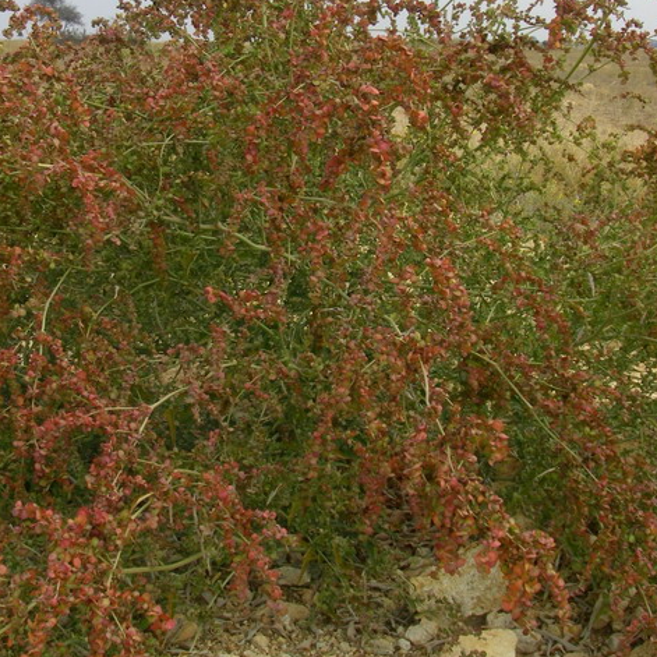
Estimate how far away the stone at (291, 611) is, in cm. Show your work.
Opposite edges: (277, 609), (309, 614)
Actual size ≈ 8.9 cm
Apparent size = √((309 − 277)² + (614 − 609)²) = 32 px
Focal length ≈ 1130 px
Distance = focal length × actual size ÷ apparent size = 1130 × 8.9 ÷ 32 = 314.3 cm
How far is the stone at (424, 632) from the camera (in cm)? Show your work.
Opposite edges: (404, 633), (439, 633)
Actual size ≈ 9.5 cm
Apparent size = 439 − 404 = 35 px
Distance = focal length × actual size ÷ apparent size = 1130 × 9.5 ÷ 35 = 306.7 cm
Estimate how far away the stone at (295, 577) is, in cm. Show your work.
Opposite edges: (277, 576), (310, 576)
Actual size ≈ 9.5 cm
Apparent size = 310 − 277 = 33 px
Distance = focal length × actual size ÷ apparent size = 1130 × 9.5 ÷ 33 = 325.3 cm
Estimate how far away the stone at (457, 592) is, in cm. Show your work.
Opposite edges: (409, 587), (505, 587)
Actual size ≈ 26.1 cm
Apparent size = 505 − 409 = 96 px
Distance = focal length × actual size ÷ apparent size = 1130 × 26.1 ÷ 96 = 307.2 cm
